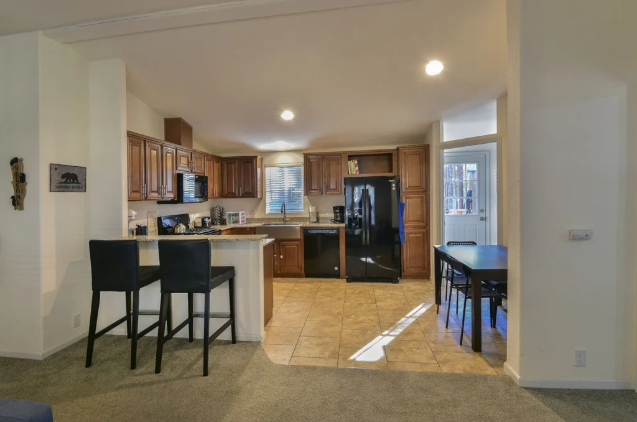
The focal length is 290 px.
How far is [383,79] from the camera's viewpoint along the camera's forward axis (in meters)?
3.21

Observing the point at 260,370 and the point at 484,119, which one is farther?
the point at 484,119

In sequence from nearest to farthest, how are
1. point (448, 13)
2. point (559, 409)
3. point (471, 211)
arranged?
1. point (559, 409)
2. point (448, 13)
3. point (471, 211)

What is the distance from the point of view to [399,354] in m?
2.38

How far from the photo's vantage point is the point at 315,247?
4.79m

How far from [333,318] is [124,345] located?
1.98 meters

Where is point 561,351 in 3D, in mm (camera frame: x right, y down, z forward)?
(1616, 938, 1928)

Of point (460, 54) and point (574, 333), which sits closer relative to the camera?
point (574, 333)

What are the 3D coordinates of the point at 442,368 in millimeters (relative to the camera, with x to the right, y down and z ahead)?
(933, 1181, 2178)

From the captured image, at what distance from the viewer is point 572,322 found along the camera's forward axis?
1.92 metres

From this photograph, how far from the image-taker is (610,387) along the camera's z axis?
74.9 inches

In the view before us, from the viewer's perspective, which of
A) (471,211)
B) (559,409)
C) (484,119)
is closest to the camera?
(559,409)

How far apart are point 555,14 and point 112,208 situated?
3.85 m

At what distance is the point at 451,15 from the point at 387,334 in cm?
282

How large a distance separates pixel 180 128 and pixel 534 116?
161 inches

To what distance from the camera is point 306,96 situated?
11.8 ft

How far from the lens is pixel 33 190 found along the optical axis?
237 centimetres

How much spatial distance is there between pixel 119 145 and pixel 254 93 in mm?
1574

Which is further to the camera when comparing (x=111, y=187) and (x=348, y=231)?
(x=348, y=231)

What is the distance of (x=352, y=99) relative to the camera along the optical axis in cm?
366

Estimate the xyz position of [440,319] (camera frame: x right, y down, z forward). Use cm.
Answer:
(129, 115, 308)

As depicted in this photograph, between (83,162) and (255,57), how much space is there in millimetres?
1935

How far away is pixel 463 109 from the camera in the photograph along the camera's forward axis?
381 centimetres
